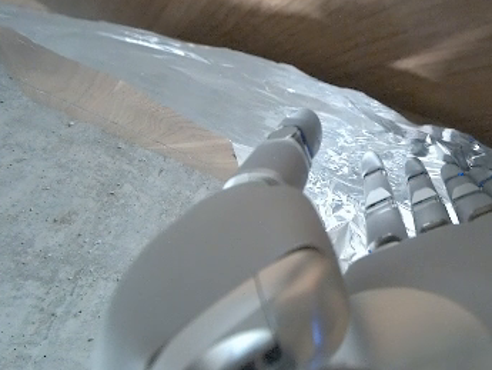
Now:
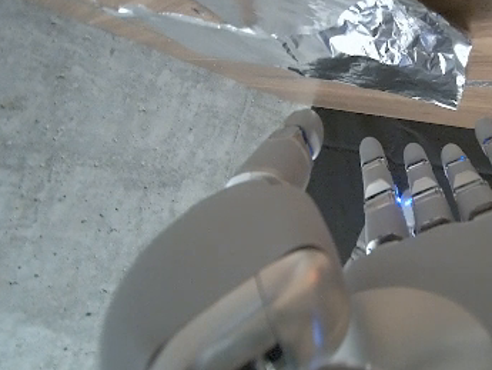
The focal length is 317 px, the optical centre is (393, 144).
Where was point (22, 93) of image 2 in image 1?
[75, 208]
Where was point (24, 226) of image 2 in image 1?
[33, 343]
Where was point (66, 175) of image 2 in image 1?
[88, 288]
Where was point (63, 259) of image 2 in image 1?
out of view
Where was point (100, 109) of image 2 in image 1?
[137, 223]
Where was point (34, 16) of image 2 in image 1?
[106, 142]
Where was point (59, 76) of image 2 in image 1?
[110, 193]
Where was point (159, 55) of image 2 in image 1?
[200, 174]
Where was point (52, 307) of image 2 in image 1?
out of view
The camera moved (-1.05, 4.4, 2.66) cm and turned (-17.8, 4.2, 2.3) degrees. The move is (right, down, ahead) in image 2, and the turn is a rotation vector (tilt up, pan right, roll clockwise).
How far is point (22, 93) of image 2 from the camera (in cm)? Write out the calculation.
In image 1: (75, 208)
Lens distortion: small, but non-square pixels can throw off triangulation
Depth by eye ≈ 70.6 cm
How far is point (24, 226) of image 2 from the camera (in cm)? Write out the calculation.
In image 1: (33, 343)
Lens distortion: small, but non-square pixels can throw off triangulation
Depth by eye ≈ 72.7 cm
